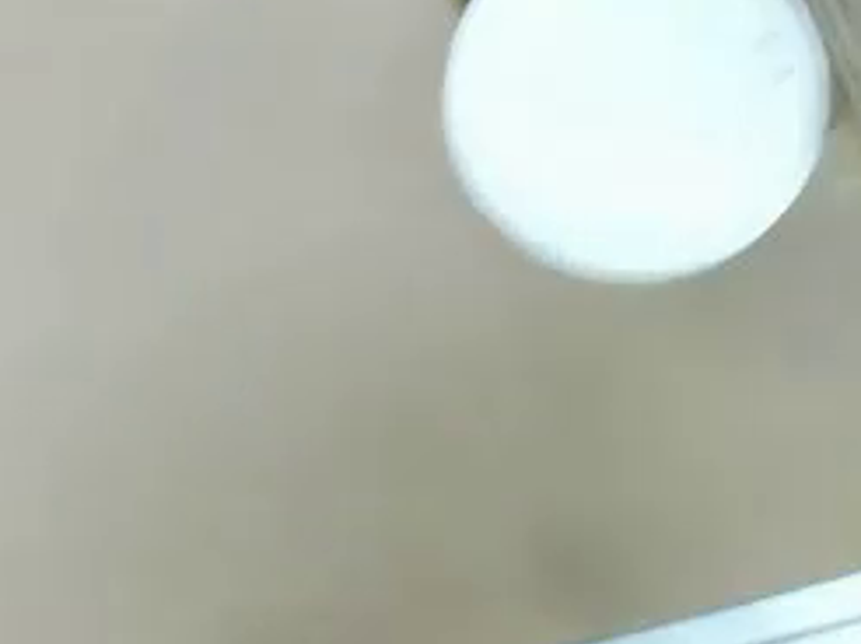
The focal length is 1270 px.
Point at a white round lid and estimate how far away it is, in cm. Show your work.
Position in the image: (638, 68)
Edges: (446, 96), (827, 96)
Size in pixels = 827 - 446 = 381 px
Real size ≈ 9.1 cm
Depth = focal length · real size / size in pixels = 1270 · 9.1 / 381 = 30.3 cm
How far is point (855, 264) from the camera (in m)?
0.48
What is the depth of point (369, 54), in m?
0.46
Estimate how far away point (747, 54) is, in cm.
28.6
